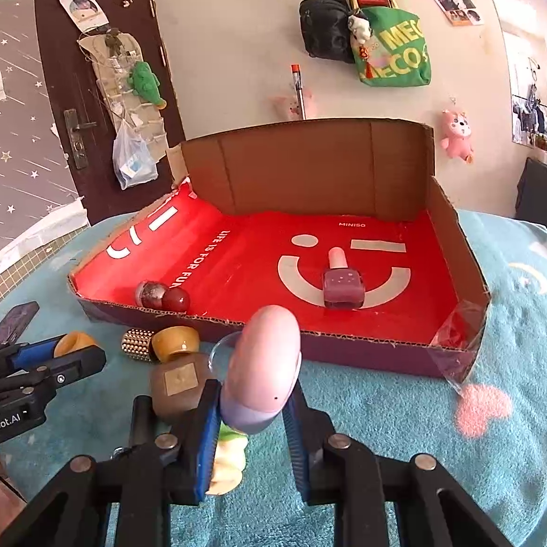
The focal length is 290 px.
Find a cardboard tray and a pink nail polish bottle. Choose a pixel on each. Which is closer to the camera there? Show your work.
Cardboard tray: pixel (264, 183), depth: about 38.4 cm
Pink nail polish bottle: pixel (342, 283), depth: about 22.5 cm
Compare the depths: 22.5 < 38.4
Answer: pink nail polish bottle
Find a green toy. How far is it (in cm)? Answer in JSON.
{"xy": [144, 81], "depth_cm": 90.2}
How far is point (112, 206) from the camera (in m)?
1.058
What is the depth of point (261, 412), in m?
0.092
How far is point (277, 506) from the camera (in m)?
0.129
